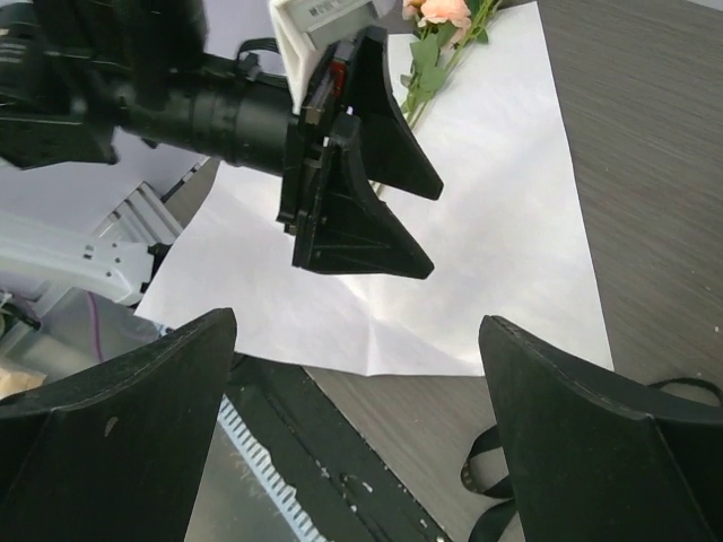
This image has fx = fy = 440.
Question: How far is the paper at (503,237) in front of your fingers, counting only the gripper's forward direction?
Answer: Around 30 centimetres forward.

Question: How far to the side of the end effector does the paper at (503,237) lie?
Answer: My estimate is 17 centimetres to the right.

